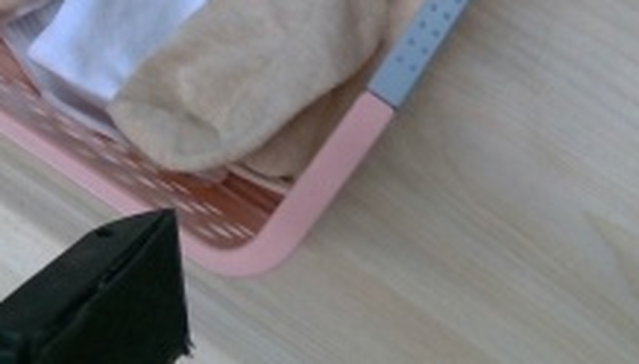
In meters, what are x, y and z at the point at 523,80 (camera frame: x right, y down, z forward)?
(0.084, -0.042, 0.256)

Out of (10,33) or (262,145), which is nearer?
(262,145)

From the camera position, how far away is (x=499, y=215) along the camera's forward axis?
251 mm

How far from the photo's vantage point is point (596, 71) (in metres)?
0.252

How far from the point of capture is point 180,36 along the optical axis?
251 millimetres

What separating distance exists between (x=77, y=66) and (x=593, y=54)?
0.652 feet

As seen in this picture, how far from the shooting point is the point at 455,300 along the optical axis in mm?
249

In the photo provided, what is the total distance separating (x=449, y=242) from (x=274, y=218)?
0.100m

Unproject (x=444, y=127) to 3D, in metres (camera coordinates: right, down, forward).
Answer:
(0.052, -0.022, 0.258)

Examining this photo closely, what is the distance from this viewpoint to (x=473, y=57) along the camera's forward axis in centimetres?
26.0

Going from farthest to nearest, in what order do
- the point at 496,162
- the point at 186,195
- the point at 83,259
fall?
the point at 496,162, the point at 186,195, the point at 83,259

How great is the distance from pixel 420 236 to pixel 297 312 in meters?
0.058

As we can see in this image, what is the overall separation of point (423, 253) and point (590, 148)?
8.1 cm

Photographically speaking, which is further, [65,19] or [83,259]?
[65,19]

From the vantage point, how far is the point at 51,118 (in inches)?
8.89

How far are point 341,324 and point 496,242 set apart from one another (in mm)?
70

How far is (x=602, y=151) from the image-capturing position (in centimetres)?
24.8

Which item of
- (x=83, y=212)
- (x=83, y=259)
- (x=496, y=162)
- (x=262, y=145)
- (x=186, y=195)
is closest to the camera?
(x=83, y=259)

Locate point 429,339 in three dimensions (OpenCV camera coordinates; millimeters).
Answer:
(44, 63, 249)

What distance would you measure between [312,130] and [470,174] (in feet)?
0.224

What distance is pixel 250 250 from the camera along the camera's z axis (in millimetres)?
177

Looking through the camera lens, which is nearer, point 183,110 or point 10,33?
point 183,110

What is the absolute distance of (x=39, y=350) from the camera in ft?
0.215
